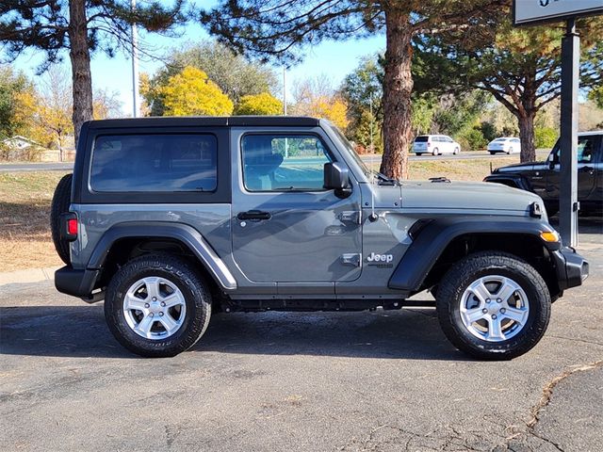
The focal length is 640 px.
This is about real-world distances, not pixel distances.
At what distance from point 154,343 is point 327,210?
6.04 ft

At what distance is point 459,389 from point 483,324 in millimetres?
893

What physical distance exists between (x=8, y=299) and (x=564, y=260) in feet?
21.4

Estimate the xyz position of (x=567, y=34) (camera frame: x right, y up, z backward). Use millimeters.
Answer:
(4022, 2897, -9633)

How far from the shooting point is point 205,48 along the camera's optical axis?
58.8 metres

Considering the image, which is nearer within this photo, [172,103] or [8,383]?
[8,383]

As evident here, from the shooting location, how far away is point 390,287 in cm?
527

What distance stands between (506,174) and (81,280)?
33.4ft

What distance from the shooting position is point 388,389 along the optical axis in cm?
457

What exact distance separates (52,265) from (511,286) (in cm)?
745

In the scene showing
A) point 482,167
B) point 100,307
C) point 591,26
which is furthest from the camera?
point 482,167

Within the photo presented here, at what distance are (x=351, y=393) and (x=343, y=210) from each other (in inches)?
60.0

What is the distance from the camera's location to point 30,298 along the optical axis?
8.09 meters

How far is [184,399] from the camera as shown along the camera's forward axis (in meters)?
4.48

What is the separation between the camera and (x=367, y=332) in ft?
20.1

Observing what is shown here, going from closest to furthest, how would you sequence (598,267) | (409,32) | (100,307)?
(100,307), (598,267), (409,32)

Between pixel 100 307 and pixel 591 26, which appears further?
pixel 591 26

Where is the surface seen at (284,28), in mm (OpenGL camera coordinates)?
(-383, 4332, -13992)

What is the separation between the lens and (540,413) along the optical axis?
4.09 m

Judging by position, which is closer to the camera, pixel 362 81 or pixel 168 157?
pixel 168 157

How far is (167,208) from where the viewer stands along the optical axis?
5.36 metres

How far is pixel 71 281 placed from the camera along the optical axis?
5.44 m

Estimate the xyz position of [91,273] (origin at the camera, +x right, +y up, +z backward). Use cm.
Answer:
(-178, -40, -540)
